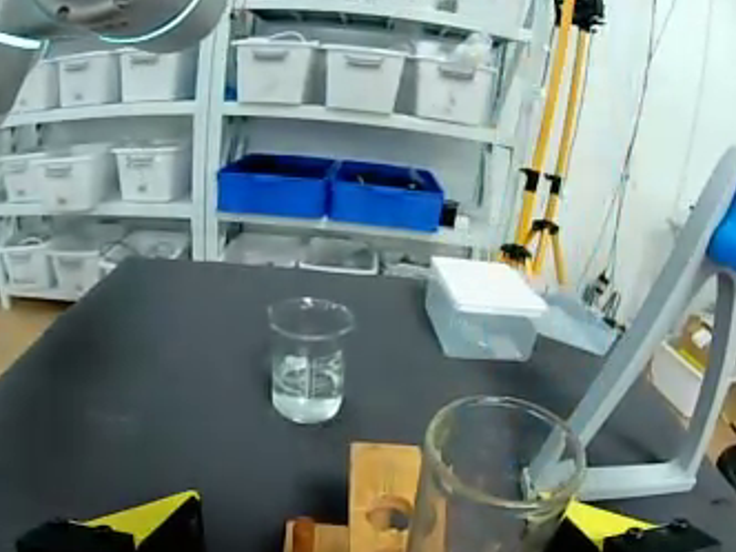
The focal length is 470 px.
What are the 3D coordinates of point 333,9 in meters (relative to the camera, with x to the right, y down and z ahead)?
(-0.123, -0.965, 1.491)

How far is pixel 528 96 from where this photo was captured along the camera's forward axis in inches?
62.22

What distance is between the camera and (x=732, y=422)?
168.1 centimetres

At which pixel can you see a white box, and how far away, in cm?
(491, 307), 45.7 cm

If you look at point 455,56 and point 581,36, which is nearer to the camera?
point 455,56

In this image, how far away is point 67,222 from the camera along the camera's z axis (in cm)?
206.2

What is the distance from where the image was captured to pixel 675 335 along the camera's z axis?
6.198 ft

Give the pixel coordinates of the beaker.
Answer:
(313, 358)

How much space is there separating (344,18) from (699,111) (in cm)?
202.2

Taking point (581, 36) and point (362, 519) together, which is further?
point (581, 36)

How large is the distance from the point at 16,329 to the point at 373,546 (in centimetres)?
225.6

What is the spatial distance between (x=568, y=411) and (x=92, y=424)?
424 millimetres

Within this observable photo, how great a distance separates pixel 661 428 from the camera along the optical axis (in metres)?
0.389

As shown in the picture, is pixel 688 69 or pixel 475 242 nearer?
pixel 475 242

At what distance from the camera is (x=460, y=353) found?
1.564 feet

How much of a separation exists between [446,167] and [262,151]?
895 millimetres

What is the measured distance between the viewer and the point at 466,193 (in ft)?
7.456

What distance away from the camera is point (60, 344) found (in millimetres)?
408

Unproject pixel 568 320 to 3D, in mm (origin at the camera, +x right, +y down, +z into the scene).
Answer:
(223, 45, 486)
